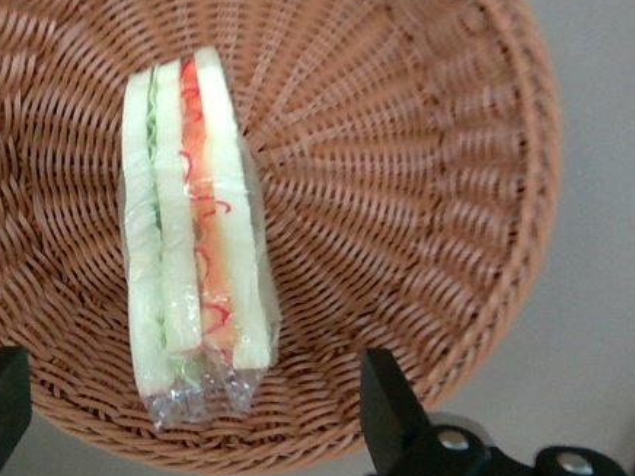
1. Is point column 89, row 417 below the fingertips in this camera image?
yes
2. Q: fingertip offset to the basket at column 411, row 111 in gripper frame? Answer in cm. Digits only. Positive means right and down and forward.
+9.8, -6.4, +13.2
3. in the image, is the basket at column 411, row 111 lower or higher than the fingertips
higher
